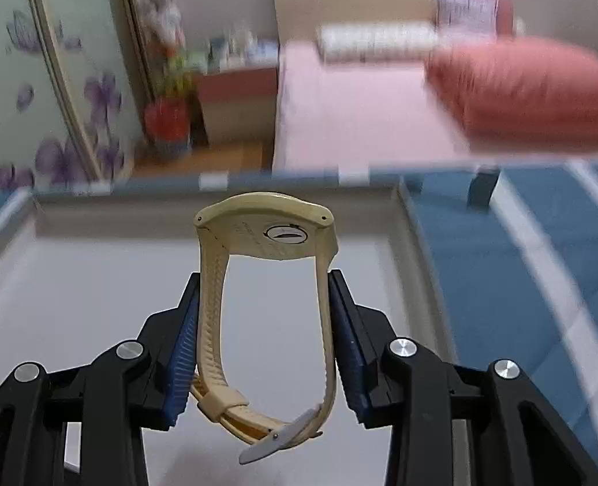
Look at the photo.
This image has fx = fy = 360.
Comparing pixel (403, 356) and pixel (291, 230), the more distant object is pixel (291, 230).
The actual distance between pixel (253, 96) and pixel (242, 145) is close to 11.2 in.
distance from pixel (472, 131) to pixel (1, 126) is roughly 60.8 in
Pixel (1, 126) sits 33.4 in from the camera.
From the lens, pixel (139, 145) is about 75.1 in away.
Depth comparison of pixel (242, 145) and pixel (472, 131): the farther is pixel (242, 145).
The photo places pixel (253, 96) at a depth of 67.2 in.
